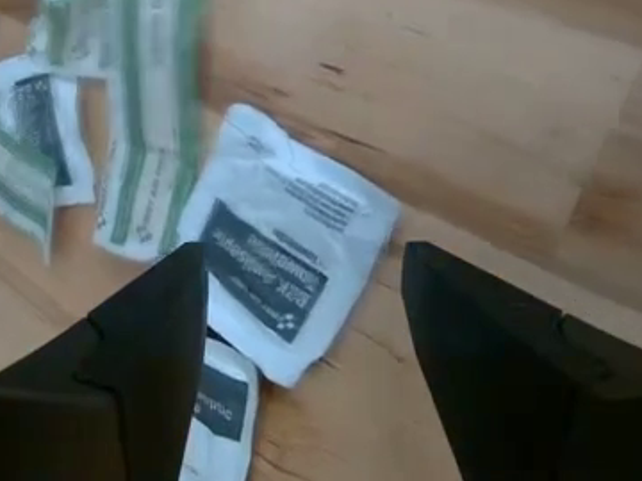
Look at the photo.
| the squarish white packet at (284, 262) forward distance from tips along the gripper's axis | 2.8 cm. |
